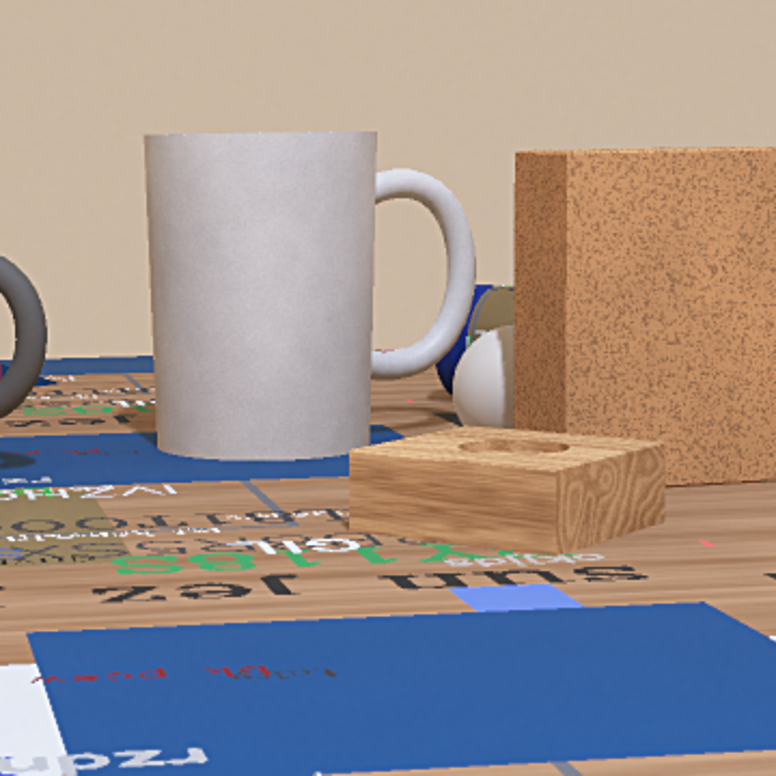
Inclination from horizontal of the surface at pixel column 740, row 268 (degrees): 90
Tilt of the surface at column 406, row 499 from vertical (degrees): 0
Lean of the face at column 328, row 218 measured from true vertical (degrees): 2
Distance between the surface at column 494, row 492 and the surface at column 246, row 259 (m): 0.18
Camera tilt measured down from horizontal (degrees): 7
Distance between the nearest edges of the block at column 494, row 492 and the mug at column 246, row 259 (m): 0.10
